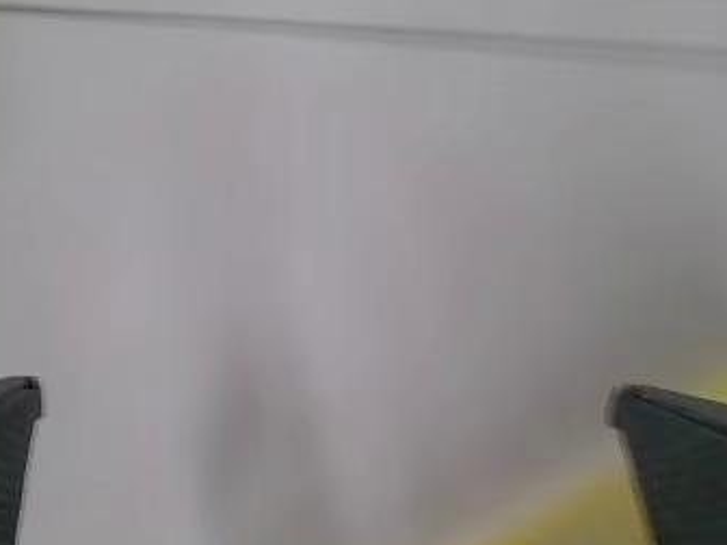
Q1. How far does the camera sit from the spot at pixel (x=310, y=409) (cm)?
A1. 15.8

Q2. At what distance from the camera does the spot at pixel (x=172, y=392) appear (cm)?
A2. 15.4

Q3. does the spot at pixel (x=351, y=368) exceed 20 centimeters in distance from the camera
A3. No.

